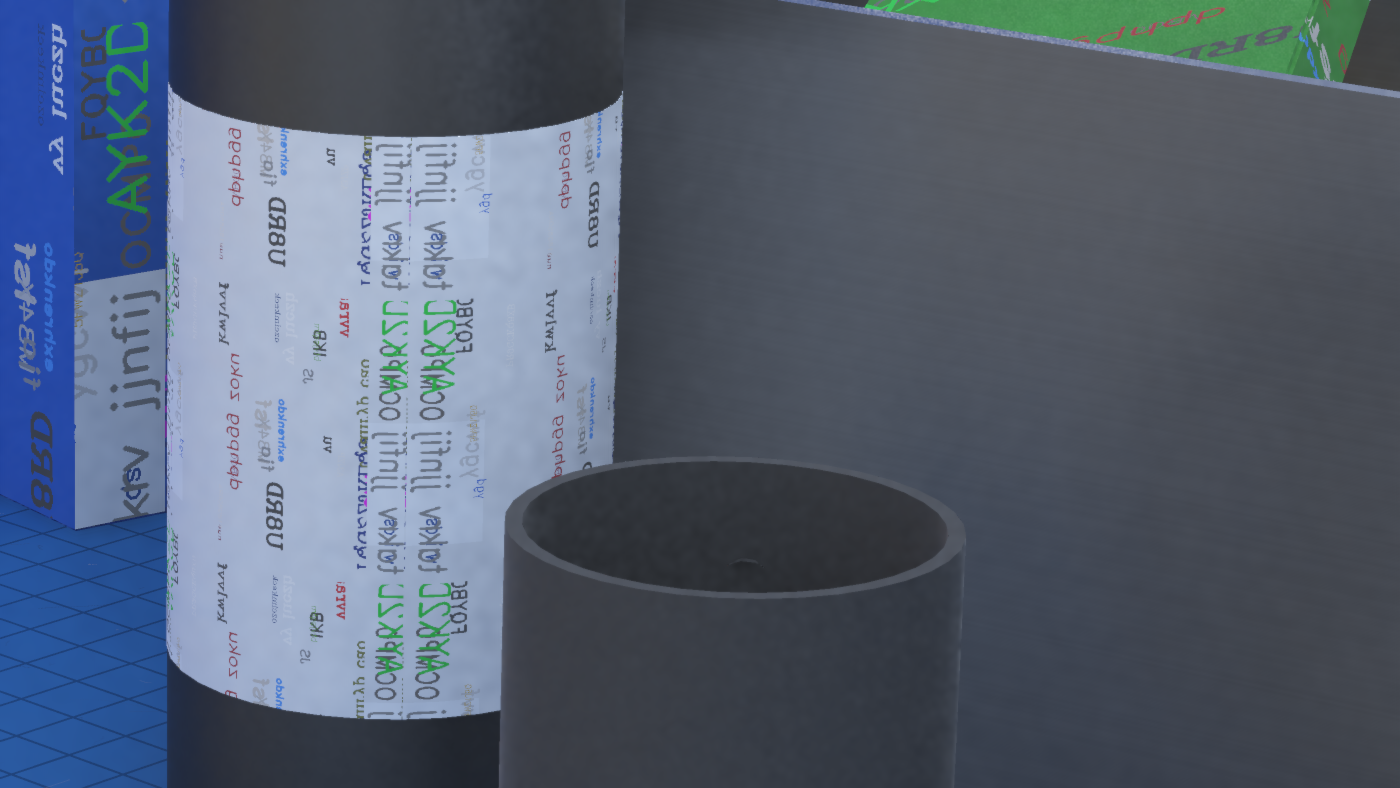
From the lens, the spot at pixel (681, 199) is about 1.050 meters away.
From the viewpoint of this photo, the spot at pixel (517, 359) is 0.993 meters away.
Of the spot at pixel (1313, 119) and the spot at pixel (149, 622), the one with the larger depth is the spot at pixel (149, 622).
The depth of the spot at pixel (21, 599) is 1.189 meters.
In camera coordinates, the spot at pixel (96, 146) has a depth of 1.214 meters.
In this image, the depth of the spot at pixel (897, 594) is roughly 0.861 meters.
